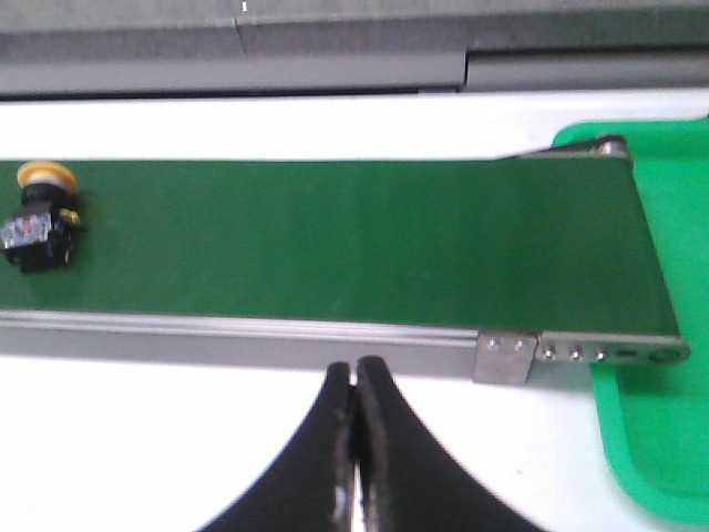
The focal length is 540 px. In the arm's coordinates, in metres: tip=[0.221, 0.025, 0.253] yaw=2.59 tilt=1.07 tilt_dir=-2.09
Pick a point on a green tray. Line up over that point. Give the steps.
Green tray: at (654, 409)
Going straight down, the gripper lands: below the picture
Error right in the picture ~ 0.170 m
Error up in the picture ~ 0.098 m
Picture right, in the arm's axes = (cos(yaw), sin(yaw)) = (cos(2.59), sin(2.59)) = (-0.852, 0.524)
Picture up, in the arm's axes = (-sin(yaw), cos(yaw)) = (-0.524, -0.852)
Move = error right * picture right + error up * picture up = 0.170 * (-0.852, 0.524) + 0.098 * (-0.524, -0.852) = (-0.196, 0.006) m
Target = tip + move = (0.221, 0.025) + (-0.196, 0.006) = (0.025, 0.031) m
Distance to move = sqrt((-0.196)**2 + 0.006**2) = 0.196 m
Lined up before the move (within 0.02 m)? 0.196 >= 0.02, so no
